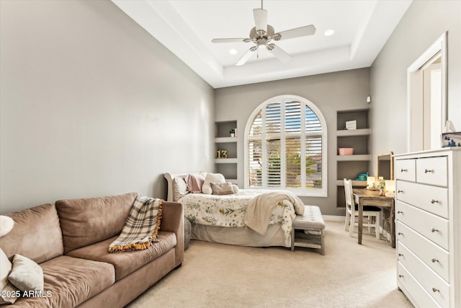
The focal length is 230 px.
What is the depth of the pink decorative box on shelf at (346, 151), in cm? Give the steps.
Opposite edges: (337, 151), (353, 151)
True span ≈ 34.4 cm
Span in the image = 353 - 337 = 16 px
Distance = focal length × true span / span in the image = 230 × 34.4 / 16 = 494.5 cm
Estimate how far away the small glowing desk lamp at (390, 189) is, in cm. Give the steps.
Opposite edges: (390, 179), (390, 196)
True span ≈ 25.3 cm
Span in the image = 196 - 179 = 17 px
Distance = focal length × true span / span in the image = 230 × 25.3 / 17 = 342.3 cm
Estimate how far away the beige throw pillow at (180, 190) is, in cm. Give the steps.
Opposite edges: (176, 176), (177, 201)
True span ≈ 40.0 cm
Span in the image = √((177 - 176)² + (201 - 176)²) = 25 px
Distance = focal length × true span / span in the image = 230 × 40.0 / 25 = 368.0 cm
